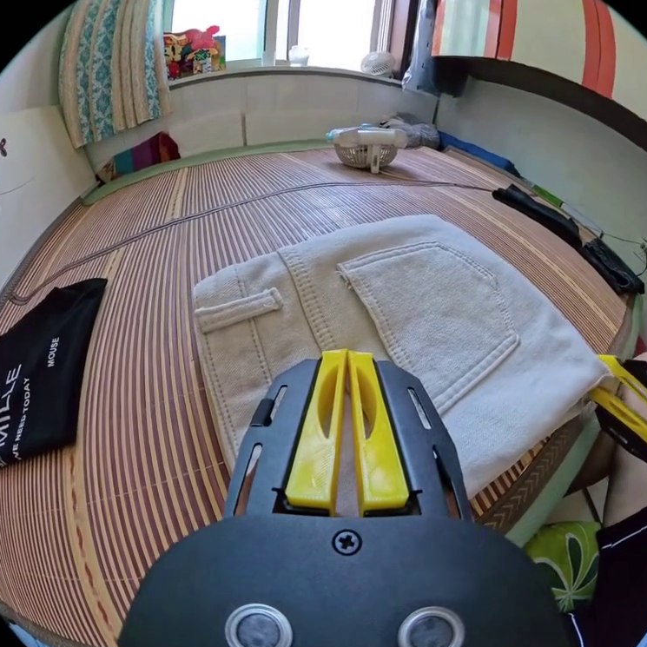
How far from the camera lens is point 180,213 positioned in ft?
2.20

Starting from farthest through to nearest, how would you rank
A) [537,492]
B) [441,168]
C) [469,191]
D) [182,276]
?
[441,168], [469,191], [182,276], [537,492]

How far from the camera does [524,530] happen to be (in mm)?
164

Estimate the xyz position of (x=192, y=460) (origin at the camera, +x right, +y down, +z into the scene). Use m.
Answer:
(-0.144, 0.142, 0.215)

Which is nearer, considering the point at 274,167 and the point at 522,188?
the point at 274,167

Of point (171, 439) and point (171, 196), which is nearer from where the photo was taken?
point (171, 439)

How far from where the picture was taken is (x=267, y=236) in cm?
51.3

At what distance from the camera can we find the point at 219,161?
121.8 centimetres

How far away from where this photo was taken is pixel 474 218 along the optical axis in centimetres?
68.1

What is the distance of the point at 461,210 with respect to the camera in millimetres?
717

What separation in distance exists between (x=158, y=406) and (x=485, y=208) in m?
1.12

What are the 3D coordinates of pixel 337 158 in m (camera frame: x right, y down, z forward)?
(0.062, -0.917, 1.197)

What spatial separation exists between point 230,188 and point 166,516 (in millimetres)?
954

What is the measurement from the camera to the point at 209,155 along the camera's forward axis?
52.89 inches

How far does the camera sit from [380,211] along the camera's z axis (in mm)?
623

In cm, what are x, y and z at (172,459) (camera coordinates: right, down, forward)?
(-17.0, 14.3, 21.3)

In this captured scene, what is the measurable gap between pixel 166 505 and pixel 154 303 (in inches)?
12.95

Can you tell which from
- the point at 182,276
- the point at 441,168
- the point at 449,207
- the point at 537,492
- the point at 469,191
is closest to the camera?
the point at 537,492

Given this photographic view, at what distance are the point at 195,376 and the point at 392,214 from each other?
0.60m

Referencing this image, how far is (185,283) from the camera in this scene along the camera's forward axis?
16.28 inches

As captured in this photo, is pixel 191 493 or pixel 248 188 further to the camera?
pixel 248 188

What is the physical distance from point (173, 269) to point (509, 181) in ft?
6.70

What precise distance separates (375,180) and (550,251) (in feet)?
2.32
